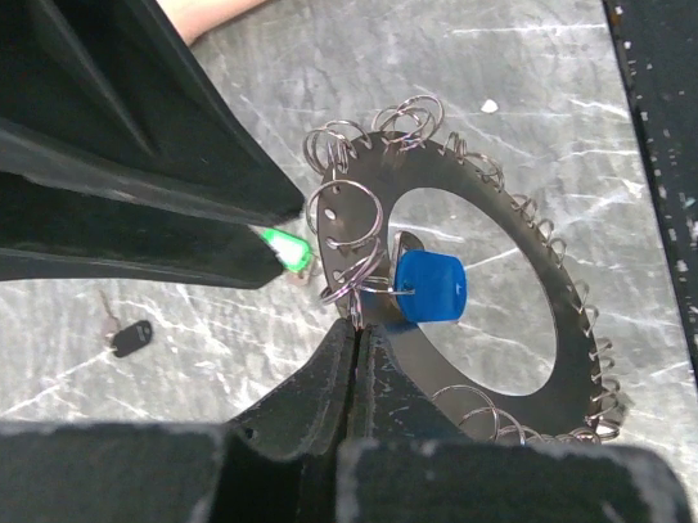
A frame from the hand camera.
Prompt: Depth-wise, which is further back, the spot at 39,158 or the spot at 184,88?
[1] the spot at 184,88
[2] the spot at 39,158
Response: [1]

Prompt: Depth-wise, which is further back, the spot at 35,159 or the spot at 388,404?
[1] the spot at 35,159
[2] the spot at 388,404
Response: [1]

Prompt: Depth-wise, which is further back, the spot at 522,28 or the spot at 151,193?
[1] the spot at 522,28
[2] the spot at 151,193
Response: [1]

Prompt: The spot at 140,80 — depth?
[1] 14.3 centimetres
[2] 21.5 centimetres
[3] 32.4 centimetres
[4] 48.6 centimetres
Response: [1]

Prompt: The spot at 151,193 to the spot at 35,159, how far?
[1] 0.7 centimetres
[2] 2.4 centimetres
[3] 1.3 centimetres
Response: [2]

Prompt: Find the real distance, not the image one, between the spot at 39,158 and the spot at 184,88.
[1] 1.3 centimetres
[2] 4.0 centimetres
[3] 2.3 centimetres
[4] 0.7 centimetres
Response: [2]

